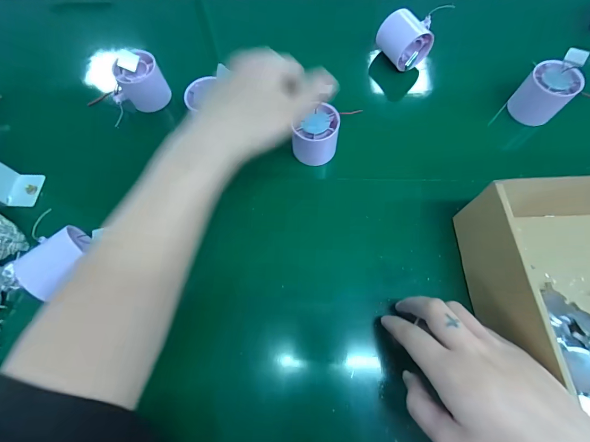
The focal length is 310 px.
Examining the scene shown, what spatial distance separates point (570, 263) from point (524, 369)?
22.2 cm

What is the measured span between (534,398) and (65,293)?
0.29 metres

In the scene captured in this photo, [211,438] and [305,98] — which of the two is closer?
[305,98]

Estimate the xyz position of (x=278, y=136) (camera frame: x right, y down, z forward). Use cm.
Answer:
(-1.4, -7.2, 26.8)

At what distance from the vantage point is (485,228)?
0.909 ft

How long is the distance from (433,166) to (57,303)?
0.82m

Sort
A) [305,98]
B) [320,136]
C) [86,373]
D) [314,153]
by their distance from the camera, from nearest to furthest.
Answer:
[86,373] < [305,98] < [320,136] < [314,153]

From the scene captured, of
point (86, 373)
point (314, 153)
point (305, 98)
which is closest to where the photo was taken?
point (86, 373)

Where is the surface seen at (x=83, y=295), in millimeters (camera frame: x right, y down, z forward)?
(-135, 48, 199)

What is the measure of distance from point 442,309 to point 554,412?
0.270 ft

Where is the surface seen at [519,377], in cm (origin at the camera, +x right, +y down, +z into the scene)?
(14.3, 10.0, 19.8)

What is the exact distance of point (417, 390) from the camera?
0.23m

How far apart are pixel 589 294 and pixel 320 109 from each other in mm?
330

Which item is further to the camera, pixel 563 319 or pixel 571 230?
pixel 571 230

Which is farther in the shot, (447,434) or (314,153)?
(314,153)

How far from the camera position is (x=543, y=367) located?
220 millimetres

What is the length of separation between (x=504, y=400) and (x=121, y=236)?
261 millimetres

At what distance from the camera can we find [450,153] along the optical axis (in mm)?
764

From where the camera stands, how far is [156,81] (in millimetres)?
406

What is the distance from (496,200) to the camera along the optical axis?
0.862ft

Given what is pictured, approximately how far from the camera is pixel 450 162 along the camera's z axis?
768 mm

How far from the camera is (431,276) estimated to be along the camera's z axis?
31.5 centimetres

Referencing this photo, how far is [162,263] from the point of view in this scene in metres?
0.23
